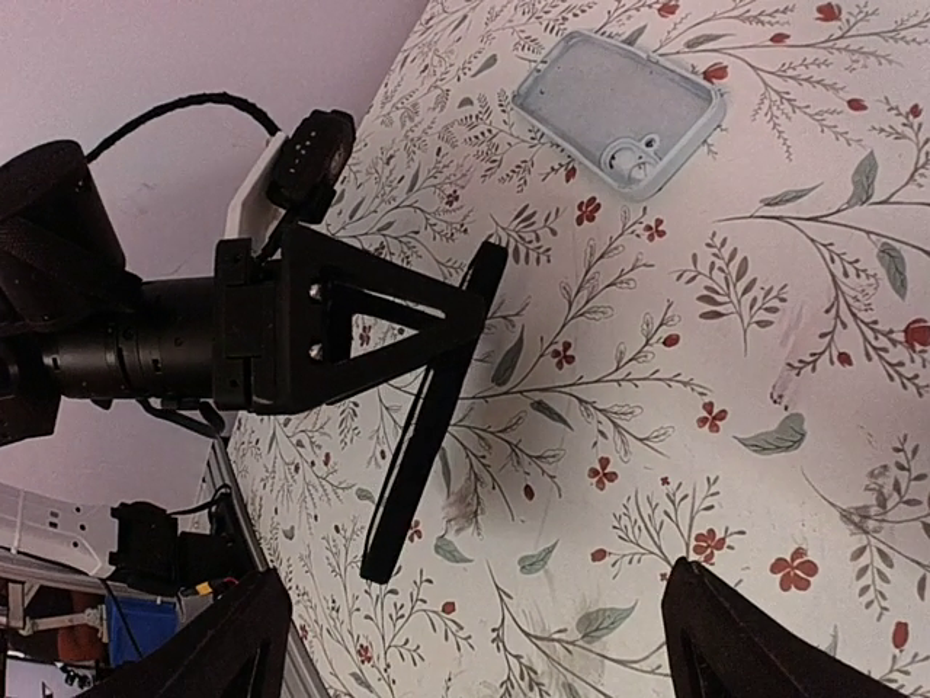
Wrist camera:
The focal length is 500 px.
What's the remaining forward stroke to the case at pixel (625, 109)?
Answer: The case at pixel (625, 109): 217 mm.
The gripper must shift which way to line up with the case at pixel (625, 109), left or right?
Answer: Easy: right.
